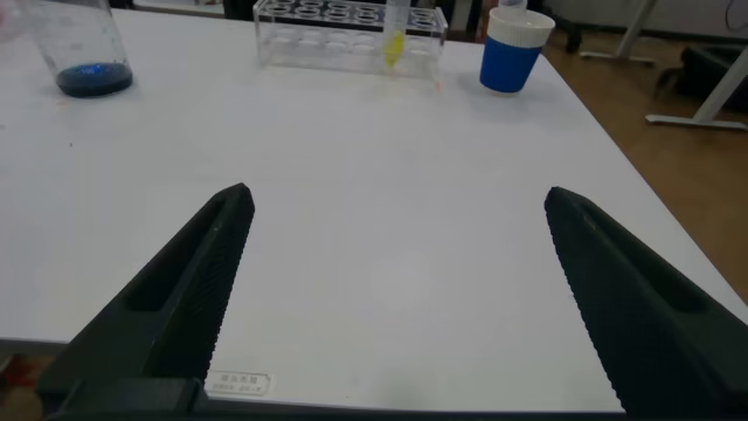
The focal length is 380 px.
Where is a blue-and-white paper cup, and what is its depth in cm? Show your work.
Pixel: (518, 30)
Edge pixels: (485, 46), (537, 54)
Apparent size = √((537 − 485)² + (54 − 46)²) = 53 px
True size ≈ 6.2 cm
Distance from the camera = focal length × true size ÷ apparent size = 380 × 6.2 ÷ 53 = 44.5 cm
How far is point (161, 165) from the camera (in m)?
0.339
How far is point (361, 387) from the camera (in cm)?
21.2
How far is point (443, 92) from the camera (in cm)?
48.7
